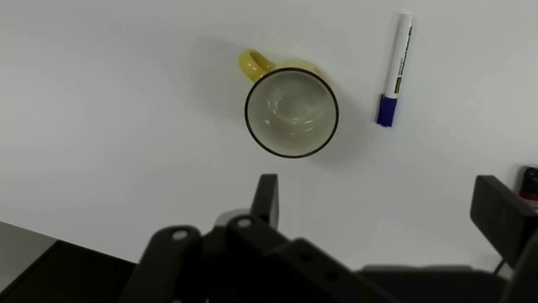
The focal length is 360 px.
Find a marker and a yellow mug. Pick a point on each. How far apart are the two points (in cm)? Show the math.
Marker: pixel (405, 28), depth ≈ 40.5 cm
Yellow mug: pixel (291, 109), depth ≈ 45.0 cm
Gap in the image plane ≈ 15.6 cm
Depth gap = 45.0 - 40.5 = 4.5 cm
Distance = √(gap in the image plane² + depth gap²) = √(15.6² + 4.5²) = 16.2 cm
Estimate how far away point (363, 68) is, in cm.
43.2
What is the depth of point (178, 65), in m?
0.441
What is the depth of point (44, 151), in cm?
49.8
